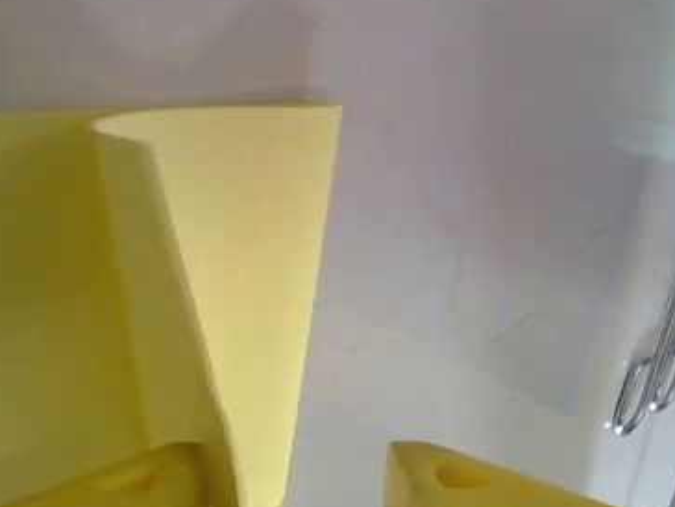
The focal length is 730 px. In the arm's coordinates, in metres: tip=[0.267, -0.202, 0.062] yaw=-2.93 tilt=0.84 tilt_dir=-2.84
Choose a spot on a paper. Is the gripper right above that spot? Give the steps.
Paper: at (43, 296)
Where the gripper would land: (87, 347)
Error right in the picture ≈ -0.006 m
Error up in the picture ≈ 0.013 m
Picture right, in the arm's axes = (cos(yaw), sin(yaw)) = (cos(-2.93), sin(-2.93)) = (-0.978, -0.210)
Picture up, in the arm's axes = (-sin(yaw), cos(yaw)) = (0.210, -0.978)
Move = error right · picture right + error up · picture up = -0.006 · (-0.978, -0.210) + 0.013 · (0.210, -0.978) = (0.009, -0.011) m
New position = tip + move = (0.267, -0.202) + (0.009, -0.011) = (0.276, -0.213) m
Length of the move = √(0.009² + (-0.011)²) = 0.014 m
Lined up (within 0.02 m)? 0.014 < 0.02, so yes
